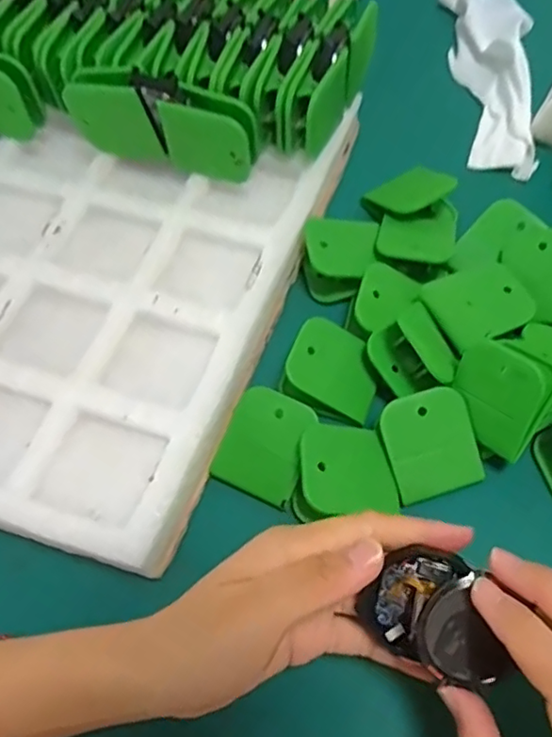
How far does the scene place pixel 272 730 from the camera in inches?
10.24

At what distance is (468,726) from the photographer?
20.7 cm

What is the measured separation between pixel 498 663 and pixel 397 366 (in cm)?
17.0

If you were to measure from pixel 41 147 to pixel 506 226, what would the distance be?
0.313 meters

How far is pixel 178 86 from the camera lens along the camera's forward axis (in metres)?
0.371

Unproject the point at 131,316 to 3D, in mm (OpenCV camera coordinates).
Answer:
(-83, -29, 362)

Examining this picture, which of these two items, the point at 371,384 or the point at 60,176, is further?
the point at 60,176

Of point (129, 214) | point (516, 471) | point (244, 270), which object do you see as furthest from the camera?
point (129, 214)

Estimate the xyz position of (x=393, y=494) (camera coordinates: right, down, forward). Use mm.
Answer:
(61, 66, 302)

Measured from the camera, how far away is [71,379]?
339mm

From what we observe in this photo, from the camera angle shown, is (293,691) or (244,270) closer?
(293,691)

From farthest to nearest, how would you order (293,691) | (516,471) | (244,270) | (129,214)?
(129,214) > (244,270) > (516,471) > (293,691)

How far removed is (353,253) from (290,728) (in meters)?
0.265

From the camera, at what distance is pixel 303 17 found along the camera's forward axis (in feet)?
1.313

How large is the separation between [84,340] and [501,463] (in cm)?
24.4

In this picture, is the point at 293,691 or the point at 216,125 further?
the point at 216,125

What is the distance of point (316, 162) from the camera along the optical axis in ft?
1.324

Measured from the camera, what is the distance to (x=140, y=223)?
1.291 feet

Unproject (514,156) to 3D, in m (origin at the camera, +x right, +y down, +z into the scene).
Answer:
(0.169, -0.148, 0.425)

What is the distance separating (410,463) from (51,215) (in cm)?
27.3

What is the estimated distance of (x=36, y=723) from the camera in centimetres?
23.1

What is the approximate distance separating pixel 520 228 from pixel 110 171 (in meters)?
0.267

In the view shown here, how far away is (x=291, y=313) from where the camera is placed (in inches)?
14.96
